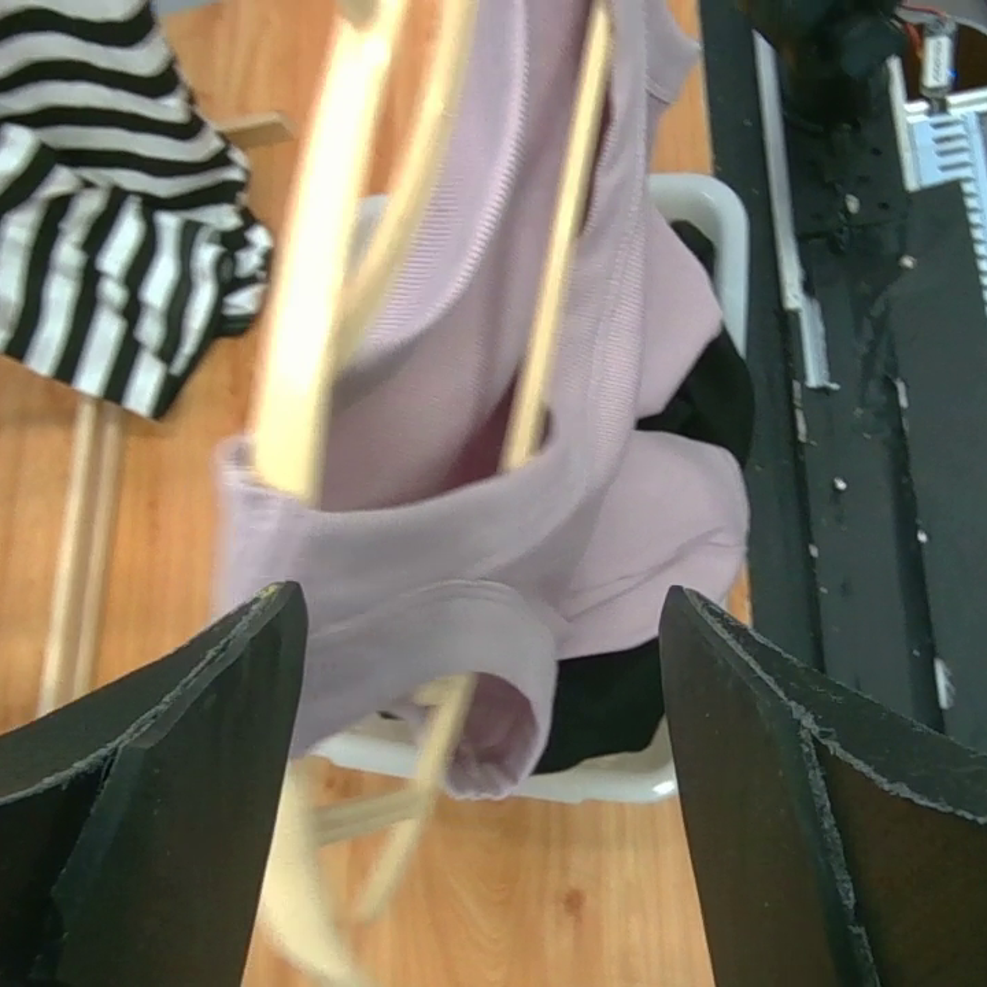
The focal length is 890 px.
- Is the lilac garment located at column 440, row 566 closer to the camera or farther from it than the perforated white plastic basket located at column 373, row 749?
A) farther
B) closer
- B)
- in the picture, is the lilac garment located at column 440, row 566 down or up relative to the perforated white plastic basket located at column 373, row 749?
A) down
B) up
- B)
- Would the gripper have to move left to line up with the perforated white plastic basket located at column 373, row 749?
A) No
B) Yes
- B)
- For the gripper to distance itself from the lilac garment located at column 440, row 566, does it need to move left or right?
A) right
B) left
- A)
